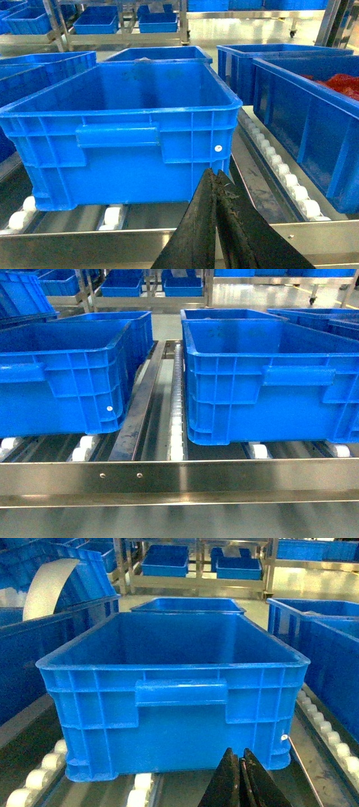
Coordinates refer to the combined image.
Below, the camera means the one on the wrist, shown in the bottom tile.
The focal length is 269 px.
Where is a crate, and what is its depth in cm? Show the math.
Position in the image: (172, 714)
Endpoints: (50, 695), (303, 678)
Span in the image = sqrt((303 - 50)**2 + (695 - 678)**2) = 254 px
Actual span ~ 29.3 cm
Distance = focal length * actual span / span in the image = 269 * 29.3 / 254 = 31.0 cm
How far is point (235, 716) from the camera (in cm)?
33.1
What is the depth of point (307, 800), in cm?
34.3
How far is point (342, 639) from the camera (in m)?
0.500
